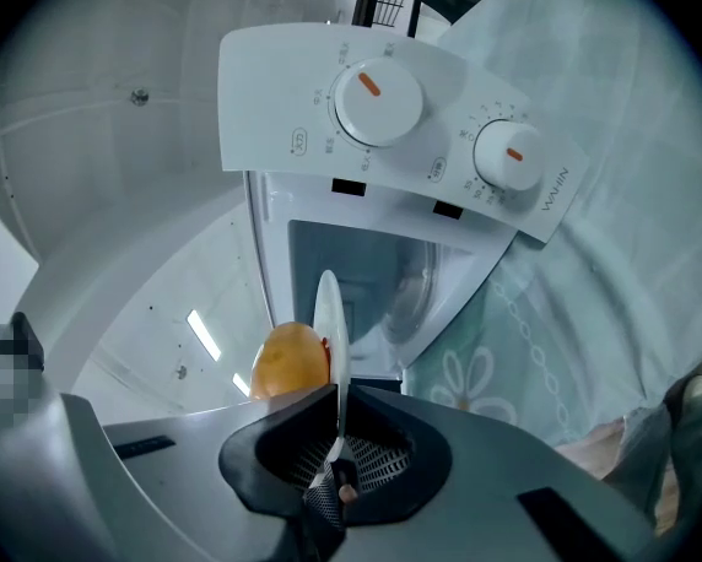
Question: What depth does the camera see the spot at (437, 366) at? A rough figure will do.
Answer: Maybe 26 centimeters.

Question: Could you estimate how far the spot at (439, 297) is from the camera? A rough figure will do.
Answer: I'd estimate 22 centimeters.

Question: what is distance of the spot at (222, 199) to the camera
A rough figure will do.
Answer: Its depth is about 166 centimeters.

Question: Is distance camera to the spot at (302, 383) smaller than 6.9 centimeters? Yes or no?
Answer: no

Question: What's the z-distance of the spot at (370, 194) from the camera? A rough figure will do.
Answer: That's 13 centimeters.

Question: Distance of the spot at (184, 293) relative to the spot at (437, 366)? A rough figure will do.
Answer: It comes to 373 centimeters.

